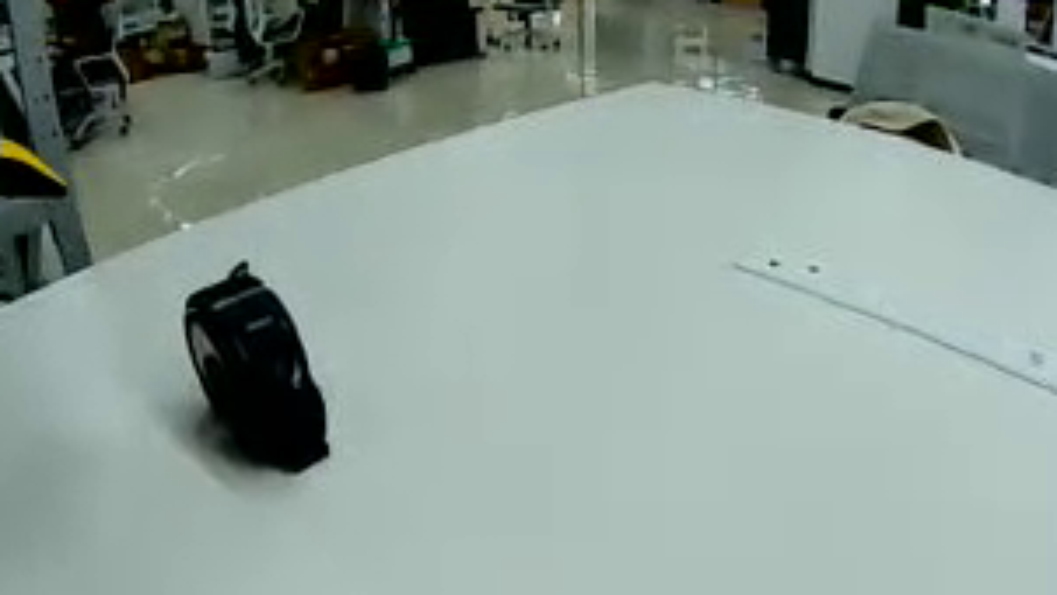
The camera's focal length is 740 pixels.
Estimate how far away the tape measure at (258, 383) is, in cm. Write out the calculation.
Real span ≈ 10.9 cm
Opposite edges: (218, 280), (294, 472)
Apparent span = √((294 - 218)² + (472 - 280)²) = 206 px
Distance from the camera = focal length · real span / apparent span = 740 · 10.9 / 206 = 39.2 cm
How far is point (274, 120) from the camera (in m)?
4.105
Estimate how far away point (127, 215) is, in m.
3.011
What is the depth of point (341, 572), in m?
0.321
